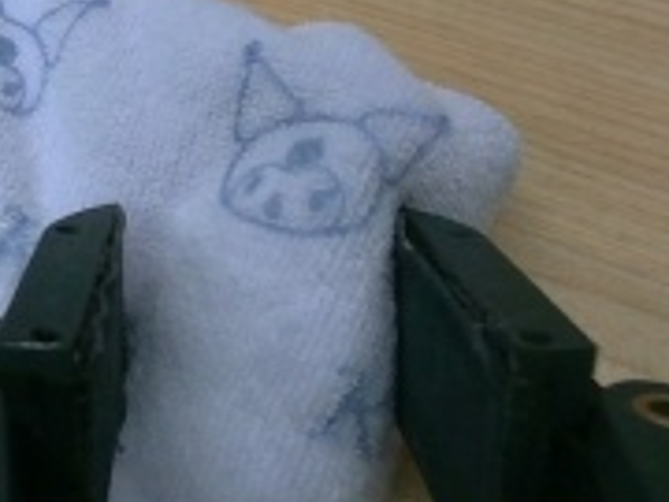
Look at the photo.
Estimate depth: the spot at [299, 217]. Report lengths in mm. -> about 85 mm
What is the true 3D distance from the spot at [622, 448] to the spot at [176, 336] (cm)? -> about 4.2 cm
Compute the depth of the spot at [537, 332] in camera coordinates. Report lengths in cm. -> about 7.1 cm
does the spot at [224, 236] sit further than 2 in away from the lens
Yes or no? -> yes
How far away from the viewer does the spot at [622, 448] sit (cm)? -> about 6.7 cm
